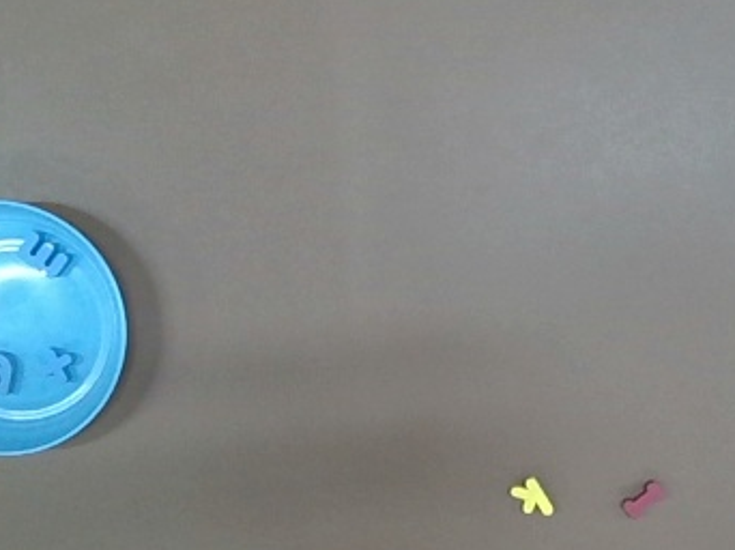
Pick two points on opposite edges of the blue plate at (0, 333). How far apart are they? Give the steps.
Actual size ≈ 19.5 cm
Opposite edges: (0, 203), (0, 454)
Size in the image = 454 − 203 = 251 px
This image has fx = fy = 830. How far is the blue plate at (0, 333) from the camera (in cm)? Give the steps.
Distance = focal length × actual size / size in the image = 830 × 19.5 / 251 = 64.5 cm
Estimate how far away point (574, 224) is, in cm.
64.3
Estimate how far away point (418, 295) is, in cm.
65.0
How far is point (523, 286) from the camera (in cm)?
64.8
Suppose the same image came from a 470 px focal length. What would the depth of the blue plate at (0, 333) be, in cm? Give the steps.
Distance = focal length × actual size / size in the image = 470 × 19.5 / 251 = 36.5 cm
